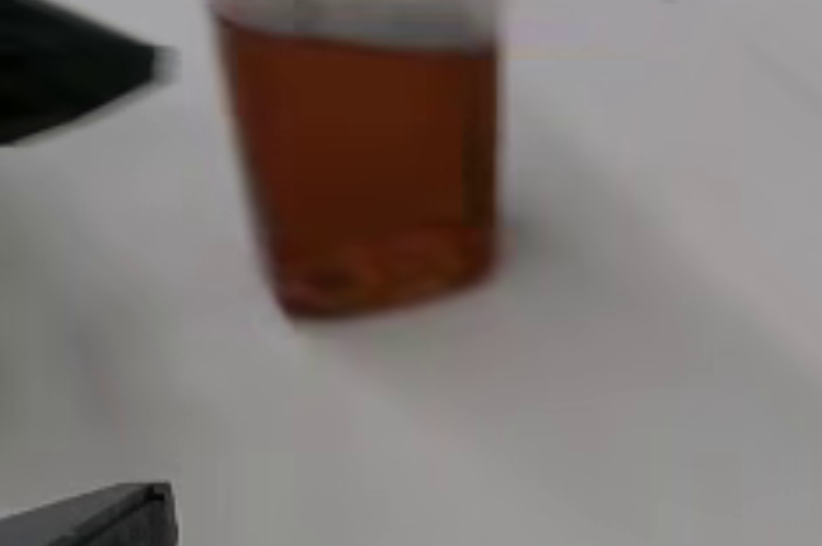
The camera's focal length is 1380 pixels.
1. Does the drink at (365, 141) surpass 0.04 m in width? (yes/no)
Yes.
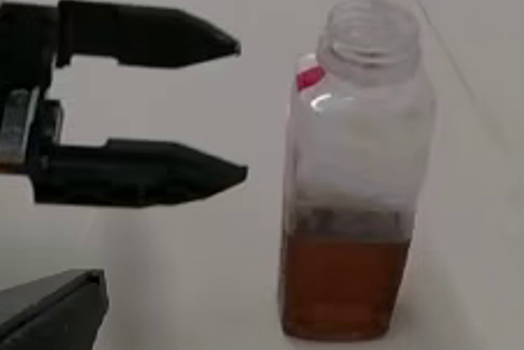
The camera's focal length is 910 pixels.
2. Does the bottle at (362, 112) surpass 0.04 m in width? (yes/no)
Yes.
